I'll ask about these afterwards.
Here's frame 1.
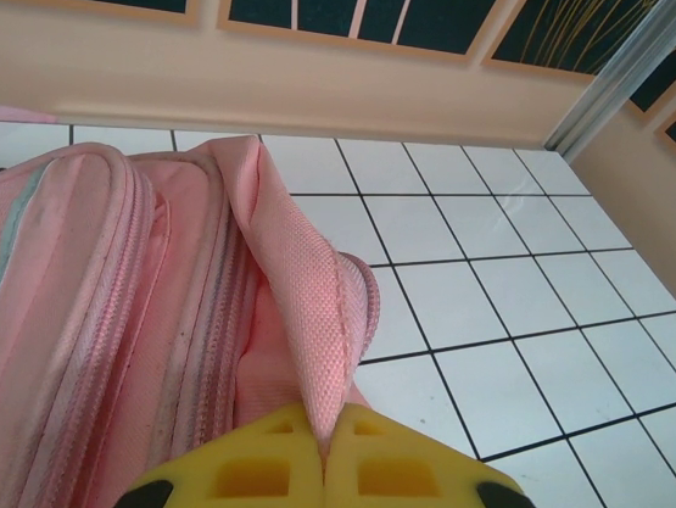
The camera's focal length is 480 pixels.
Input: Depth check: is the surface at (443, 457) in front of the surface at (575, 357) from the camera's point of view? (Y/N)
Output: Y
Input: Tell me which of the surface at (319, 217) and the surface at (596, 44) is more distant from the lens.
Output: The surface at (596, 44)
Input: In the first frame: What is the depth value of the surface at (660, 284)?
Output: 25.4 in
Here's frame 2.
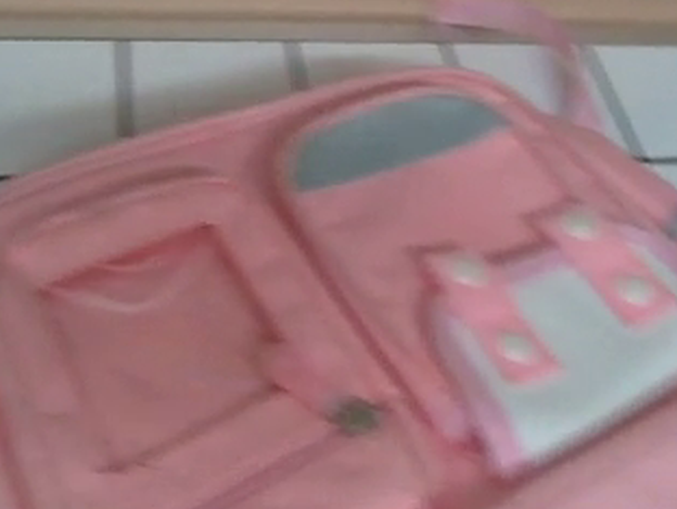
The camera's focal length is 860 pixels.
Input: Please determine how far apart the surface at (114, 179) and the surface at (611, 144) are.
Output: 9.8 in
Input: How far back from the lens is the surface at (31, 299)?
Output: 11.7 in
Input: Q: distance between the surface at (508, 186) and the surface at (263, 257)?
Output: 4.4 in
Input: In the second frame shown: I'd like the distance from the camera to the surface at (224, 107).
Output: 18.6 in
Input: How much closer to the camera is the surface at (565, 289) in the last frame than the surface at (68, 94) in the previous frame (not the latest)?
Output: 6.5 in
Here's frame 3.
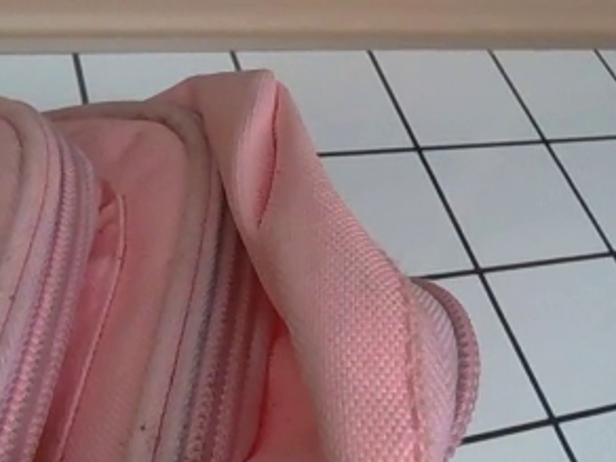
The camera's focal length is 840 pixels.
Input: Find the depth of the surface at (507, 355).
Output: 17.7 in
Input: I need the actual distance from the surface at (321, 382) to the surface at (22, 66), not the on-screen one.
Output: 18.6 in
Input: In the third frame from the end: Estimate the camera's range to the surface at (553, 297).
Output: 21.9 in
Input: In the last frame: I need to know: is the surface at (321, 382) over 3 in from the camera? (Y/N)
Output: Y
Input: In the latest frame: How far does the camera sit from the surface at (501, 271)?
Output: 19.2 in
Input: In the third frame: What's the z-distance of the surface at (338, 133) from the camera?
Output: 21.1 in
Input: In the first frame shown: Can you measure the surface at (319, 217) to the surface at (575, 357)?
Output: 12.0 in
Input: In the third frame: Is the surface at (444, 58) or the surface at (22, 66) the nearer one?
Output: The surface at (22, 66)
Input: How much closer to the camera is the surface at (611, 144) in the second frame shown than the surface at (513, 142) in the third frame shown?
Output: 5.3 in
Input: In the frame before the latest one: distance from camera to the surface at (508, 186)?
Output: 14.2 in
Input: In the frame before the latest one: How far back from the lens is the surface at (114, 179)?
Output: 13.1 in
